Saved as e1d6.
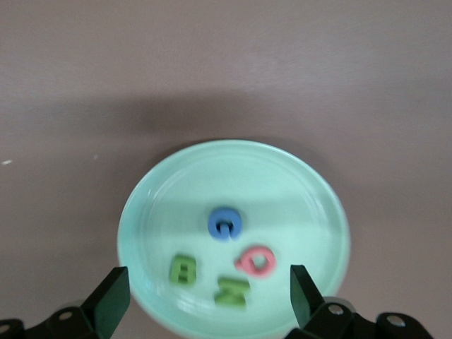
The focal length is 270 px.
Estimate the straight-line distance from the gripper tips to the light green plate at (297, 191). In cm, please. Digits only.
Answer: 11.3
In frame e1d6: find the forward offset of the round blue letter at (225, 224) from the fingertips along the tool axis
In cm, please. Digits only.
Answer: 8.7
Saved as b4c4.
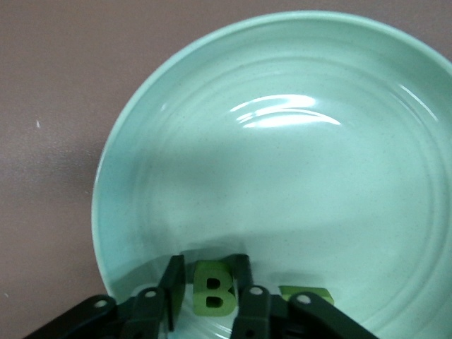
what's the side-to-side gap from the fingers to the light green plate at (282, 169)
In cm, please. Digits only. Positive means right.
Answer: +4.1
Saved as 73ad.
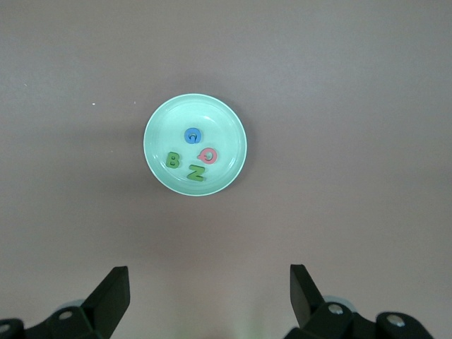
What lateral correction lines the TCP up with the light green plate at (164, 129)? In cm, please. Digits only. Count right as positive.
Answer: -10.9
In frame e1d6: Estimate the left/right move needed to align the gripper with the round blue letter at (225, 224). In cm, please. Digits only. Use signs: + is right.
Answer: +1.0
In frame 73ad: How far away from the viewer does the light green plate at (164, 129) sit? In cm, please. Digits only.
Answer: 53.8
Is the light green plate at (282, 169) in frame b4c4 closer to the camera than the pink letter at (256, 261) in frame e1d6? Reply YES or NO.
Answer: YES
